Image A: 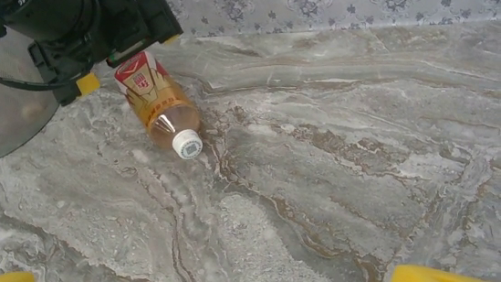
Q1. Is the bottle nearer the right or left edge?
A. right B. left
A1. B

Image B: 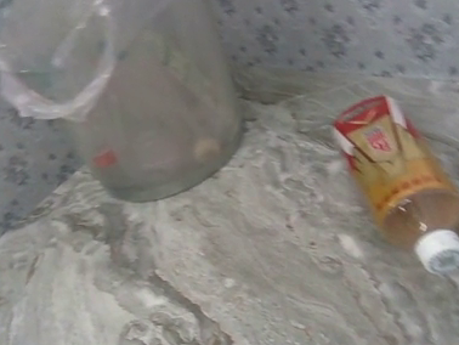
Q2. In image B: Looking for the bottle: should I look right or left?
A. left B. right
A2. B

